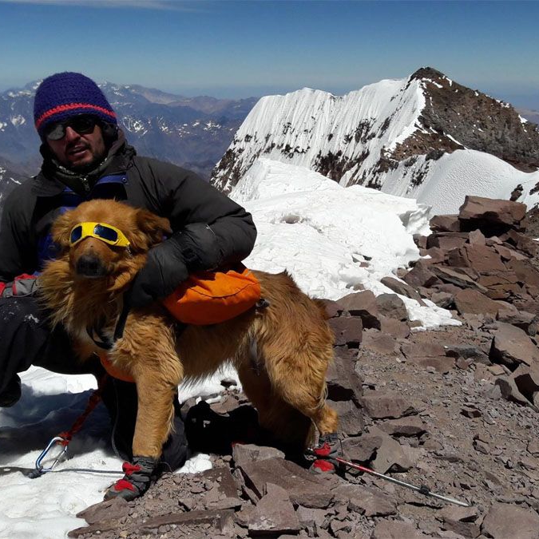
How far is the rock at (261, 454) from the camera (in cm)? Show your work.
Opposite edges: (232, 455), (285, 455)
Actual size ~ 38.2 cm
Apparent size = 285 - 232 = 53 px
Focal length ~ 540 px
Depth = focal length * actual size / apparent size = 540 * 38.2 / 53 = 389.2 cm
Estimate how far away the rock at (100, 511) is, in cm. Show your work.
Opposite edges: (77, 517), (129, 506)
Actual size ~ 32.7 cm
Apparent size = sqrt((129 - 77)**2 + (517 - 506)**2) = 53 px
Depth = focal length * actual size / apparent size = 540 * 32.7 / 53 = 333.2 cm
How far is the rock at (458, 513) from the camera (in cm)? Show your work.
Opposite edges: (439, 513), (478, 514)
Actual size ~ 27.0 cm
Apparent size = sqrt((478 - 439)**2 + (514 - 513)**2) = 39 px
Depth = focal length * actual size / apparent size = 540 * 27.0 / 39 = 373.8 cm
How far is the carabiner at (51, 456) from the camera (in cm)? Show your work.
Opposite edges: (66, 439), (37, 475)
Actual size ~ 33.8 cm
Apparent size = sqrt((66 - 37)**2 + (475 - 439)**2) = 46 px
Depth = focal length * actual size / apparent size = 540 * 33.8 / 46 = 396.8 cm
